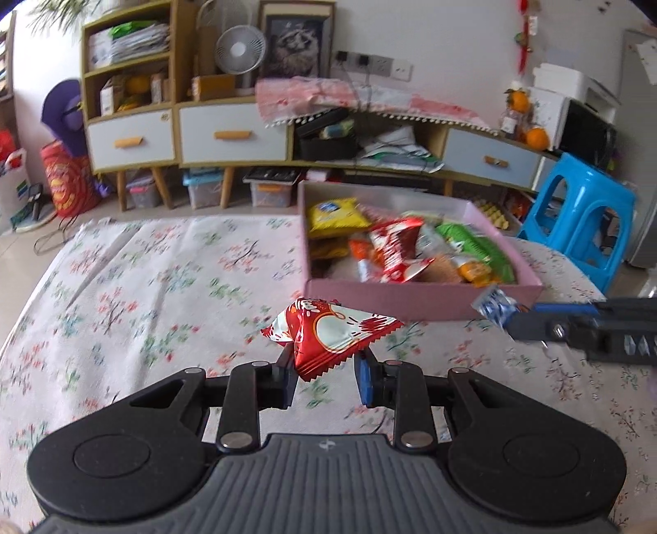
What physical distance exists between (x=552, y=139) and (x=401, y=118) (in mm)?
660

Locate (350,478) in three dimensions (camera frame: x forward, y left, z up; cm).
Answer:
(5.0, -0.5, -3.8)

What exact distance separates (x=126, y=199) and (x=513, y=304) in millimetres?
1303

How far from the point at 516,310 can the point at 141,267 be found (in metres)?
0.34

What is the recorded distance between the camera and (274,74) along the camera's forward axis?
971 mm

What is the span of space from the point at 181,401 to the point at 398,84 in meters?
1.33

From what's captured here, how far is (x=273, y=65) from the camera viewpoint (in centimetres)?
94.7

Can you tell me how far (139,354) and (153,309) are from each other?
0.05 metres

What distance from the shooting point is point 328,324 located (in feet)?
0.44

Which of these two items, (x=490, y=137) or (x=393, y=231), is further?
(x=490, y=137)

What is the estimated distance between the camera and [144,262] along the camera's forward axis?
0.30 m

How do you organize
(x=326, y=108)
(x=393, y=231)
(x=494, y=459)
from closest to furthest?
(x=494, y=459), (x=393, y=231), (x=326, y=108)

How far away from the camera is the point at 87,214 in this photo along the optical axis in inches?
39.04

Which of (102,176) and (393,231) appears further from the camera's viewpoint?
(102,176)

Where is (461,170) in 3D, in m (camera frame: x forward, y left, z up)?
(1.020, -0.512, 0.411)

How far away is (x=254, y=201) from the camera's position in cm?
108.5

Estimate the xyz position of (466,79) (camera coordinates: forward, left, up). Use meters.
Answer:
(1.017, -0.612, 0.867)

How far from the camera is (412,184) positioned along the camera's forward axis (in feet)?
3.46

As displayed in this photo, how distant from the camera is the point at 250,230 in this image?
0.36m

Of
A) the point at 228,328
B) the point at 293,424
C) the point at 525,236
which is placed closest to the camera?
the point at 293,424

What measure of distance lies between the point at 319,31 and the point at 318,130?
460mm

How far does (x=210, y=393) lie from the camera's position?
0.09 meters
